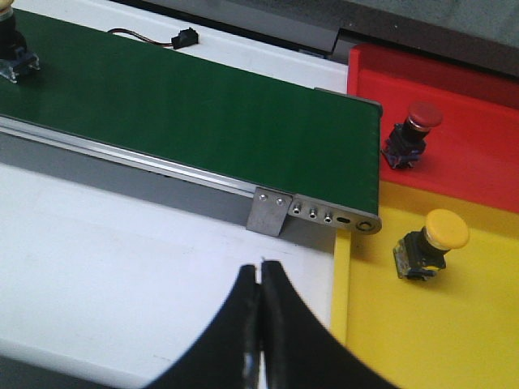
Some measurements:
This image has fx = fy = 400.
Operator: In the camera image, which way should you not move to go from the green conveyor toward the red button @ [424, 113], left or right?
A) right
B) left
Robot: B)
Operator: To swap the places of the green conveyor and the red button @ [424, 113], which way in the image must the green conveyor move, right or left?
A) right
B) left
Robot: A)
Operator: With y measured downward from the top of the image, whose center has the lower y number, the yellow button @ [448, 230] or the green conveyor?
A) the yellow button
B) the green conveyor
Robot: B)
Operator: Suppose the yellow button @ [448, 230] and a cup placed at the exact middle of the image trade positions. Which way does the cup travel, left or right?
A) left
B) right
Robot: B)
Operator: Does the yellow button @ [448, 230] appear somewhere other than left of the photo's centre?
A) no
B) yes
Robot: B)
